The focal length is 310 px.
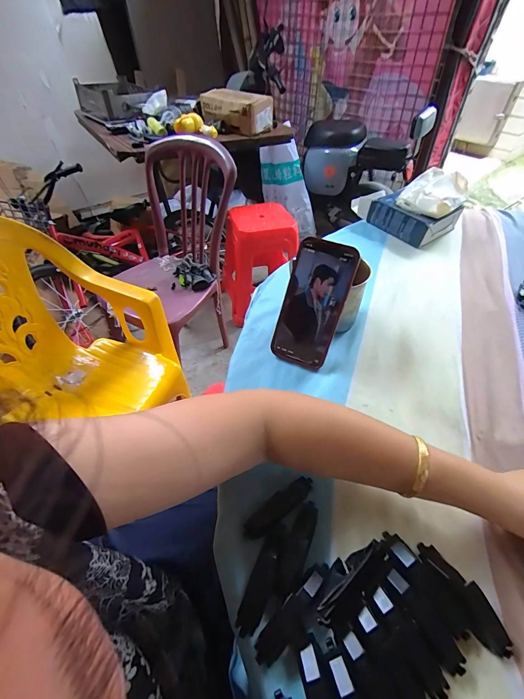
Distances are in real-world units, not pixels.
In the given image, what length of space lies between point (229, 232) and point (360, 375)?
1.654m

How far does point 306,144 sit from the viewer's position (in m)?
2.218

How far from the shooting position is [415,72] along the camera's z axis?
200.9cm

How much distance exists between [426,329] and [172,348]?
78.9cm

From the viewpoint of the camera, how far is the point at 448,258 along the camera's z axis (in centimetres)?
61.6

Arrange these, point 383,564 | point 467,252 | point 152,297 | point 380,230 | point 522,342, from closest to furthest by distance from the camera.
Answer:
1. point 383,564
2. point 522,342
3. point 467,252
4. point 380,230
5. point 152,297

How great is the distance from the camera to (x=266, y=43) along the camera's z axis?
6.813 feet

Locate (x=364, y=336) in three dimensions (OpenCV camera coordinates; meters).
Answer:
(0.151, -0.019, 0.459)

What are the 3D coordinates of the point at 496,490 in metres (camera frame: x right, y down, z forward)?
(0.182, 0.110, 0.244)

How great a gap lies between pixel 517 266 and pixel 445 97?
2240 mm

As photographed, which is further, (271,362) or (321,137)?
(321,137)

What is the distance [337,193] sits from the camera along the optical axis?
2.232m

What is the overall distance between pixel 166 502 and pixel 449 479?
9.15 inches

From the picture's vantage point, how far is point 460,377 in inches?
16.13

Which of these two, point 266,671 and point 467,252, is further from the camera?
point 467,252

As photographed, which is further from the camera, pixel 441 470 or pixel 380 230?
pixel 380 230

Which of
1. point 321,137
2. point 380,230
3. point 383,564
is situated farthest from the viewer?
point 321,137

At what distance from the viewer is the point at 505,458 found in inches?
13.08

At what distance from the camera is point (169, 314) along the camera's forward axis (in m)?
1.154

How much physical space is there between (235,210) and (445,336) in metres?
1.442

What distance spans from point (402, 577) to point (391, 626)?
36 mm

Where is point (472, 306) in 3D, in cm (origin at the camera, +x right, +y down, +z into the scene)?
(34.4, -7.0, 51.2)

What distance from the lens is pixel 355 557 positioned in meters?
0.269
